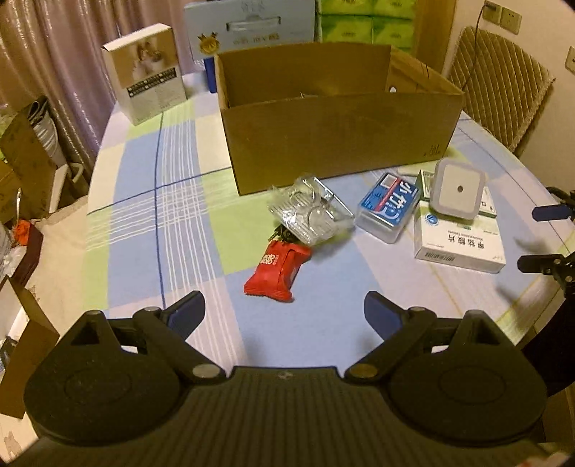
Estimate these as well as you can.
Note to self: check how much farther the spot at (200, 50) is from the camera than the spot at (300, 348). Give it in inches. 8.1
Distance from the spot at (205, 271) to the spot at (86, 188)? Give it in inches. 58.8
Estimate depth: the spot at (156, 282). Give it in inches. 11.0
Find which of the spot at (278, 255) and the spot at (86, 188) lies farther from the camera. spot at (86, 188)
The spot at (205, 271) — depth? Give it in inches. 11.3
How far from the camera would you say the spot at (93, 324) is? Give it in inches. 2.9
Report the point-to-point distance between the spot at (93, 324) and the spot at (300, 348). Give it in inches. 8.0
